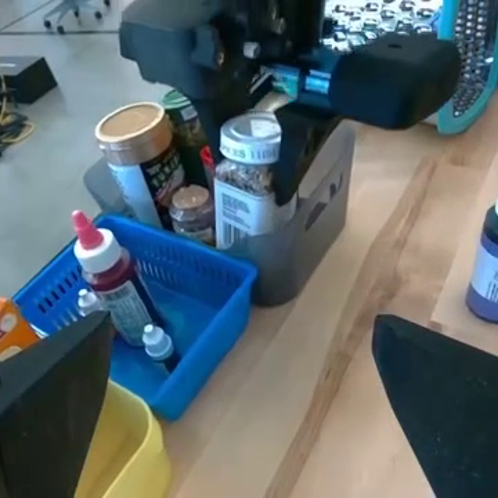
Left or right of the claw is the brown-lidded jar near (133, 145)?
left

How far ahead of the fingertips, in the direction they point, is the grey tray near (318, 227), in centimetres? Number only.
21.4

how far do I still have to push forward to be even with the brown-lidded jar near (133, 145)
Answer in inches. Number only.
9.8

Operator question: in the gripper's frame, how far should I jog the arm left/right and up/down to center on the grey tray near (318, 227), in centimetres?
7.2 right, 3.8 down

